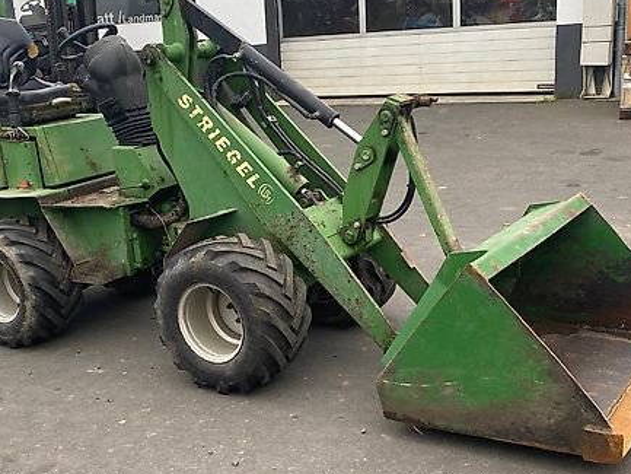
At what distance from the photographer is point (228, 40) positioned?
4.71 m

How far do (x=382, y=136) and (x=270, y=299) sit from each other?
88cm

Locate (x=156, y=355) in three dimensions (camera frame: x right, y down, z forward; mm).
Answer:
(-867, 644, 5017)

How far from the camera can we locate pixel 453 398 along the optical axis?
366 cm

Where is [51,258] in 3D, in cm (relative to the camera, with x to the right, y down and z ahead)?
(-147, 12, 511)

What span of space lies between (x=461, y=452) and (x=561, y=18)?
35.6 feet

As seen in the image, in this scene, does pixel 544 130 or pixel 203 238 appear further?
pixel 544 130

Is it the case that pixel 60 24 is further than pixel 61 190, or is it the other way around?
pixel 60 24

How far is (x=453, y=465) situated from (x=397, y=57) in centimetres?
1180

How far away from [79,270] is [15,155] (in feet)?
2.39

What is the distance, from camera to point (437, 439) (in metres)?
3.83

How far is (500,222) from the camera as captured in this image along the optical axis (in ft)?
24.4

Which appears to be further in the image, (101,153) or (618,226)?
(618,226)

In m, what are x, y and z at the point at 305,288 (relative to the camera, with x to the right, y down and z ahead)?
(-0.05, 0.24, 4.30)

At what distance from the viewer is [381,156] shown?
423cm

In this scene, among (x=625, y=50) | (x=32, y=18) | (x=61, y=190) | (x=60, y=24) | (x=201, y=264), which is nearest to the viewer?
(x=201, y=264)

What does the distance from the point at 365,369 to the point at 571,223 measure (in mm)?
1206

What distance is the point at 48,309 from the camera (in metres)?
5.10

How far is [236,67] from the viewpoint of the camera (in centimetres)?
489

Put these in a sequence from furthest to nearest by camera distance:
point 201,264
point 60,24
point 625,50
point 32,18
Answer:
point 32,18 > point 625,50 > point 60,24 > point 201,264

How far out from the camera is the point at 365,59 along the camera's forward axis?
49.5 ft

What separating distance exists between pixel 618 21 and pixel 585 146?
3.57 m

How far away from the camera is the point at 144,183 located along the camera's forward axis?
16.0 feet
